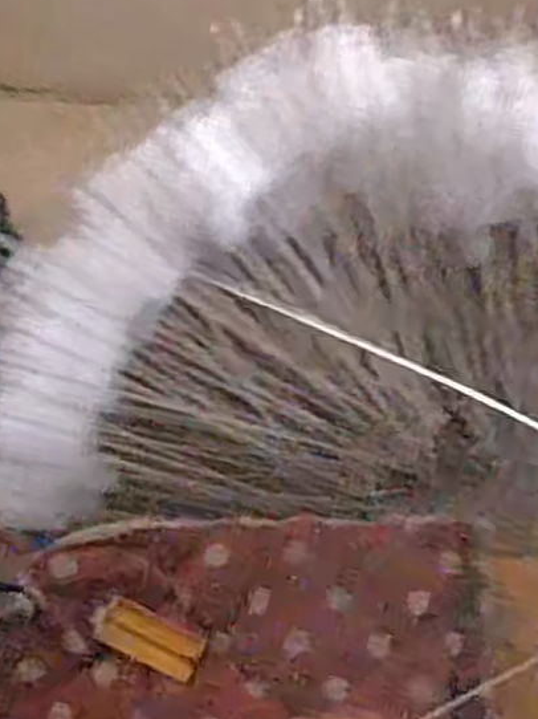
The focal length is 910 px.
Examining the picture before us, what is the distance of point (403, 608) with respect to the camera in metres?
0.433

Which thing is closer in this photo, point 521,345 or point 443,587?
point 443,587

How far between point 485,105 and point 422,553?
218 mm

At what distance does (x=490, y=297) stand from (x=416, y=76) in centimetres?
11.8

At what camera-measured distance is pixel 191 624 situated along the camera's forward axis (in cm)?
42.5

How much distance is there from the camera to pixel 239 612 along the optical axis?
0.426 meters

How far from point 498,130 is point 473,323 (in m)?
0.095

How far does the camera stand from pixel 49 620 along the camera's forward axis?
41.6 centimetres

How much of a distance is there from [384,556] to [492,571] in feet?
0.183

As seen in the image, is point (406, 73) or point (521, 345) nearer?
point (406, 73)

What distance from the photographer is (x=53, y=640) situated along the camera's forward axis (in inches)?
16.41

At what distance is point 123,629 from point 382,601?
0.127 meters

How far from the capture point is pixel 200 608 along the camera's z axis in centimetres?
42.7

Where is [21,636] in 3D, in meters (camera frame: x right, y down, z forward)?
(-0.117, 0.131, 0.414)

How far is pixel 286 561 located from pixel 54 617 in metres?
0.115

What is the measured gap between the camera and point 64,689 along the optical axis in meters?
0.416

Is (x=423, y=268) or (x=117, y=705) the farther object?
(x=423, y=268)

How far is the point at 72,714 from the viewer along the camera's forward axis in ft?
1.364

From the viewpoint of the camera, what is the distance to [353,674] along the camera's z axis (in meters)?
0.417

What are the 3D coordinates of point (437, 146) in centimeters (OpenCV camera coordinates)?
(8.1, -10.0, 45.7)

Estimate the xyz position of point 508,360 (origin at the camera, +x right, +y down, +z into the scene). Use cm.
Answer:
(12.9, 0.2, 49.6)
